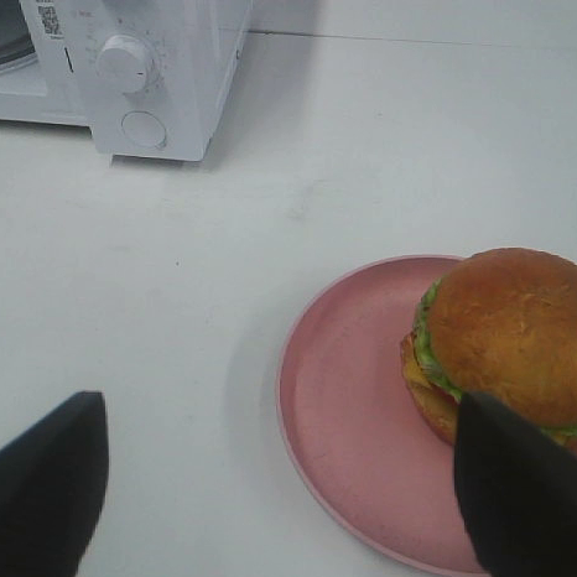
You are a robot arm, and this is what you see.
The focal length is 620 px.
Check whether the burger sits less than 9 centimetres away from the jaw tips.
nope
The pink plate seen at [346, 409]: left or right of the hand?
right
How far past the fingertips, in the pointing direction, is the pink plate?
22.7 centimetres
